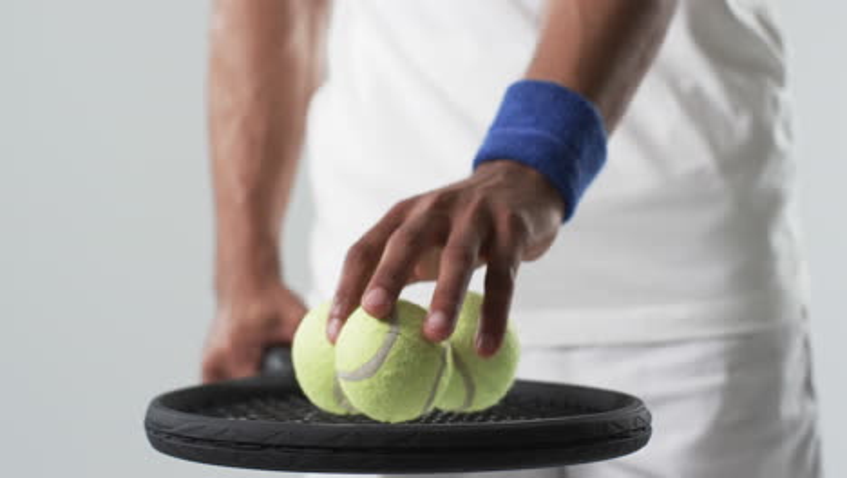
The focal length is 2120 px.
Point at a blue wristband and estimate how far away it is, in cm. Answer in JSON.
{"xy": [549, 136], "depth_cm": 120.9}
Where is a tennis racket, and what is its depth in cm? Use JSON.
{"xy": [377, 446], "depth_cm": 107.8}
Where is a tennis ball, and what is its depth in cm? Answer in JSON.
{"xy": [391, 364], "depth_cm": 117.2}
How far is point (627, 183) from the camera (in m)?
1.493
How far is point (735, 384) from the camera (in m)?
1.486
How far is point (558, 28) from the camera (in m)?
1.273
